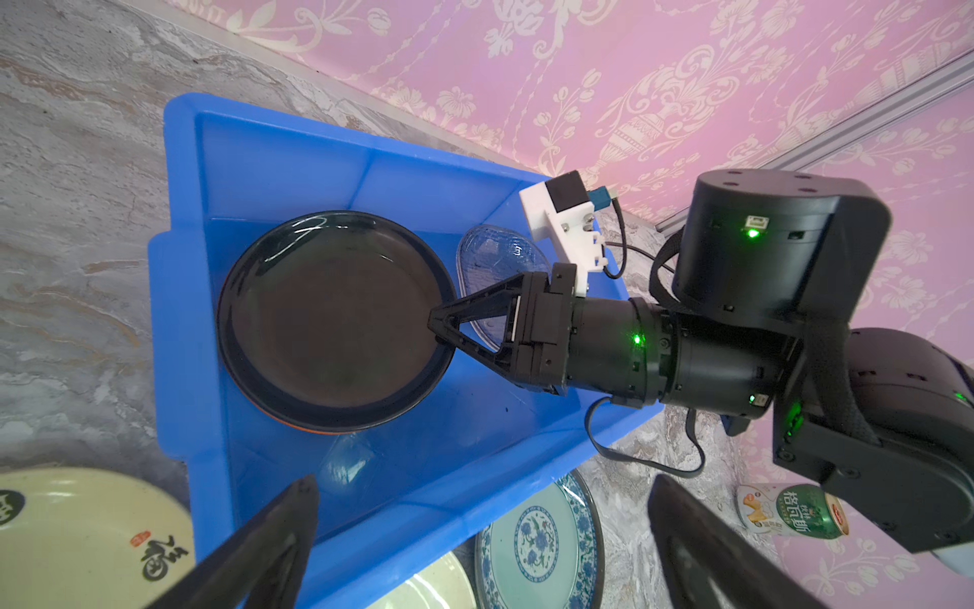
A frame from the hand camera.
Suppose someone pokes the black plate near (329, 255) so it slides left in the picture; does it go away from the centre or toward the centre of the frame?
Away from the centre

Looking at this photo's reflection in a mirror, which side of the picture is the black plate near (329, 255) on, right or left?
Right

